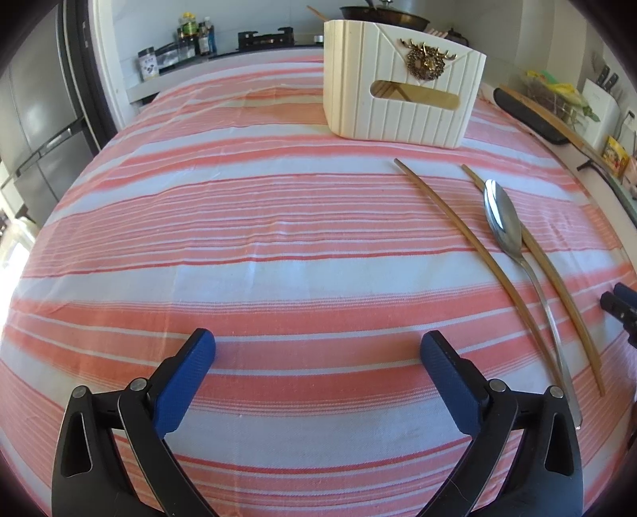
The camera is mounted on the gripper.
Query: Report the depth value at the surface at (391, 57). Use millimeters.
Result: 149
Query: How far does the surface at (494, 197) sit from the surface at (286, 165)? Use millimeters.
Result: 170
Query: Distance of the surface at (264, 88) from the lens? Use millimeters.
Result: 341
